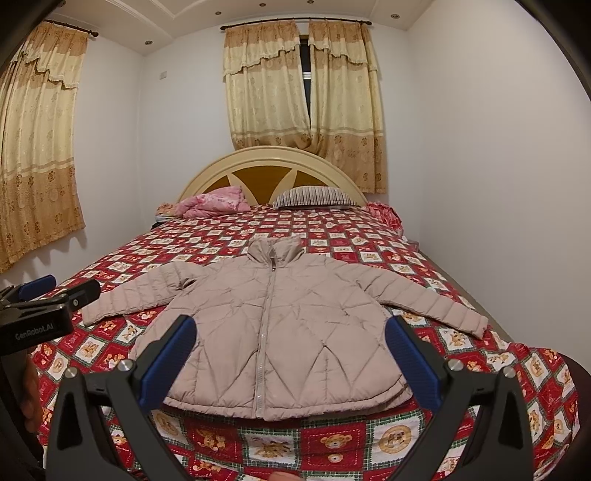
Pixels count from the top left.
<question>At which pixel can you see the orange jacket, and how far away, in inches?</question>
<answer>No orange jacket in view</answer>
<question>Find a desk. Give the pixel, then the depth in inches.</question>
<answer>Can't see any desk</answer>
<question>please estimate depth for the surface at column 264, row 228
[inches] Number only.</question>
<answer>47.5</answer>
